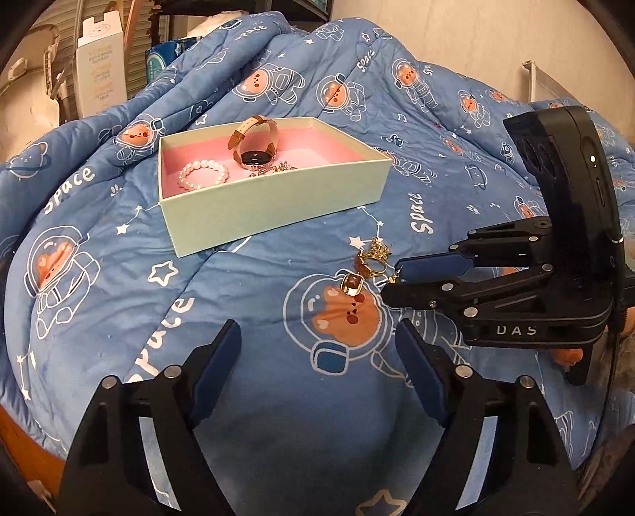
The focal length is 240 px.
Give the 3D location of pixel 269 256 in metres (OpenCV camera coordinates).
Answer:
(-0.033, 0.000, 0.170)

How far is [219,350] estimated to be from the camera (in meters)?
0.088

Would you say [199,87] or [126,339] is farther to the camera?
[199,87]

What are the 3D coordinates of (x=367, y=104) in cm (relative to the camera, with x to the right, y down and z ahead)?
(9.8, -29.2, 39.7)

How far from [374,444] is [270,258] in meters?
0.134

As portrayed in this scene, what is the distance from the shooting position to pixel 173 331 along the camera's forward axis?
0.378 feet

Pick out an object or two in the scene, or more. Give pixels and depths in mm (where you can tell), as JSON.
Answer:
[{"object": "brown-stone earring", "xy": [351, 283], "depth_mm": 161}, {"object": "chunky ring", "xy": [371, 261]}, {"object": "watch", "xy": [254, 141], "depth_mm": 270}, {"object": "blue space-print blanket", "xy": [118, 301], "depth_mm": 116}, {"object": "pearl bracelet", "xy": [203, 175]}, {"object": "pale green box", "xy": [274, 202], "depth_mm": 171}]

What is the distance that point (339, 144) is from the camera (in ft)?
0.859

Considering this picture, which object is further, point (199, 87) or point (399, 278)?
point (199, 87)

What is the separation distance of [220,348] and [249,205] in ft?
0.335

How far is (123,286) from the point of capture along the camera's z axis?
4.88 inches

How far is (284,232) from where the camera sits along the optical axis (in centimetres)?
18.8

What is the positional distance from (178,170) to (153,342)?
0.690 ft

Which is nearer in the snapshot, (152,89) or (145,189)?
(145,189)

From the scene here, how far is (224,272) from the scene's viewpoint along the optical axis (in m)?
0.154

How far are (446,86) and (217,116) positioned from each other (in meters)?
0.520

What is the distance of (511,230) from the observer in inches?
5.35

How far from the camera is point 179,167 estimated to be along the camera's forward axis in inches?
9.32
